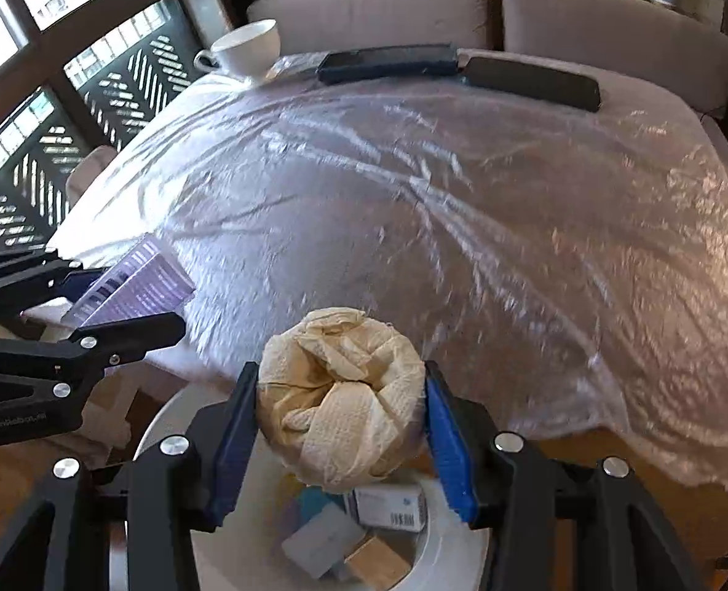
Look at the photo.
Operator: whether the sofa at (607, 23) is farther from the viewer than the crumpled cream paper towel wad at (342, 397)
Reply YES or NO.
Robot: YES
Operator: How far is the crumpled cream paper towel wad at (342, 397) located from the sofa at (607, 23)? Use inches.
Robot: about 54.4 inches
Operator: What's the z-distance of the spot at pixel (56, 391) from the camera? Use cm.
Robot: about 9.0 centimeters
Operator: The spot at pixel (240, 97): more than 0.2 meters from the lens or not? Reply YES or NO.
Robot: YES
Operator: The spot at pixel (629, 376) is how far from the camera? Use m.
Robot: about 0.159 meters
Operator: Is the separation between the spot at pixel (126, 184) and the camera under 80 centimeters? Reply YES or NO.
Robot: YES
